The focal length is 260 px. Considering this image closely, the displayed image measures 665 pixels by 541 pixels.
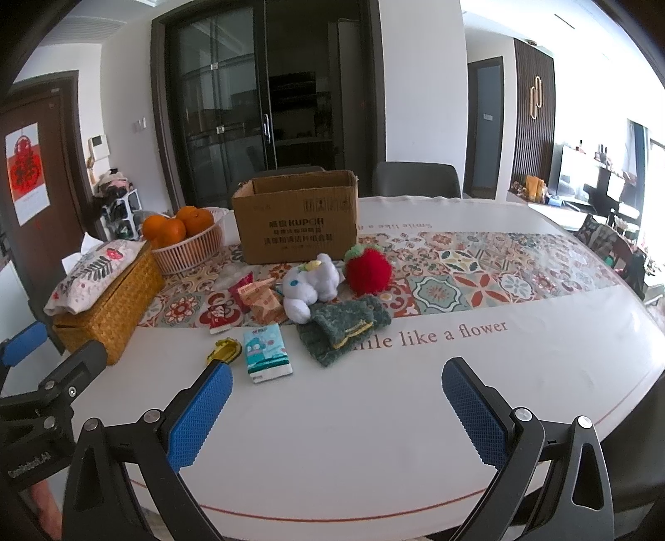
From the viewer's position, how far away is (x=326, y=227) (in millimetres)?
465

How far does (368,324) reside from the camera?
0.34 m

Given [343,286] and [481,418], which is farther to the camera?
[343,286]

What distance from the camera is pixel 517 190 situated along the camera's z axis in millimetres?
2152

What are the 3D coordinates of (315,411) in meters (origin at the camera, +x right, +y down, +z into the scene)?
(-0.024, 0.140, 0.264)

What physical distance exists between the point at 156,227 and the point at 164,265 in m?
0.14

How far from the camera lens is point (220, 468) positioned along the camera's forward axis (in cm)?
20.3

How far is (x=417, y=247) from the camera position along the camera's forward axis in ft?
1.78

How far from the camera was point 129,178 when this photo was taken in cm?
138.1

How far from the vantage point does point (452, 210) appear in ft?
2.40

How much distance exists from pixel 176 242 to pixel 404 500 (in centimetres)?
58.5

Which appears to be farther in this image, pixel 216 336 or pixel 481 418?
pixel 216 336

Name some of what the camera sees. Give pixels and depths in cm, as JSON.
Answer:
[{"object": "red pom-pom", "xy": [369, 269], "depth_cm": 39.8}, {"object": "patterned runner", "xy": [478, 283], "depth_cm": 43.0}, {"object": "tissue pack", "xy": [266, 351], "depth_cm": 29.9}, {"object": "white plush", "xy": [312, 285], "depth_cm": 37.7}, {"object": "bare white table", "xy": [374, 416], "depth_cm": 25.5}, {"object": "open cardboard box", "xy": [297, 224], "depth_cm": 46.0}]

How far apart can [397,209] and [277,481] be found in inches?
28.89

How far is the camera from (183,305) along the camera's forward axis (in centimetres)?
42.4

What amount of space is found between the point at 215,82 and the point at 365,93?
104.5cm

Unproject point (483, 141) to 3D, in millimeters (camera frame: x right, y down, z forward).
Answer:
(1918, -1889, 2539)

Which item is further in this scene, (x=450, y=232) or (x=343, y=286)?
(x=450, y=232)
